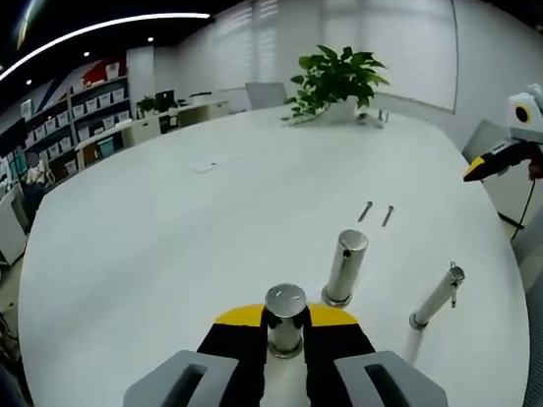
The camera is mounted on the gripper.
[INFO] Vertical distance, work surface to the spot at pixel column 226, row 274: 0cm
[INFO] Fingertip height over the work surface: 4cm
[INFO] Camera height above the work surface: 15cm
